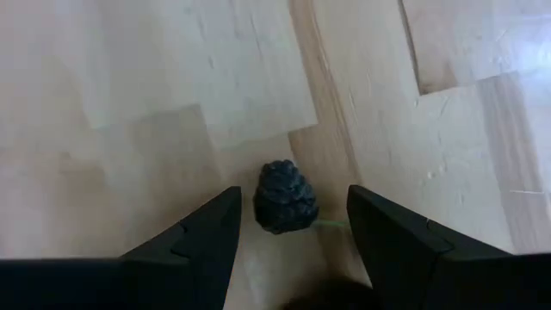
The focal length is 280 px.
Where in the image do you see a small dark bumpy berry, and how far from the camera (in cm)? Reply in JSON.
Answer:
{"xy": [286, 198], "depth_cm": 10.0}

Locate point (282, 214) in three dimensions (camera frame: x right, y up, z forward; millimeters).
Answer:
(3, -22, 100)

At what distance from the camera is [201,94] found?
11.0 centimetres

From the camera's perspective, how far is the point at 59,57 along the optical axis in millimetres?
106

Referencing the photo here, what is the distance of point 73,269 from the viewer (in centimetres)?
3.5

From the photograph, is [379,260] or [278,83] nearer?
[379,260]

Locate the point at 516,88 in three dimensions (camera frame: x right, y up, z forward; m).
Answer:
(0.102, 0.028, 0.116)

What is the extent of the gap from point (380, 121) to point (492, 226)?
0.067 metres

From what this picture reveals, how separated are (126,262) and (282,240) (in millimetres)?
84

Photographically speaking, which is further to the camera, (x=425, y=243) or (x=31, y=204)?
(x=31, y=204)

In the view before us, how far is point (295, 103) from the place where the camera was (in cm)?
11.2

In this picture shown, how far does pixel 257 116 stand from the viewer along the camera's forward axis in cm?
11.1

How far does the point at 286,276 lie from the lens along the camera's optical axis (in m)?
0.114

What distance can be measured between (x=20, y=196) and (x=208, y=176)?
7.3 cm

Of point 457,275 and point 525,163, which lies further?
point 525,163

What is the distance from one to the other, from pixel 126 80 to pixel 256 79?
50 mm

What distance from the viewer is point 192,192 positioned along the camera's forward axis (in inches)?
4.37

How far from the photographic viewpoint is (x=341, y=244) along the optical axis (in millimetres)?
115
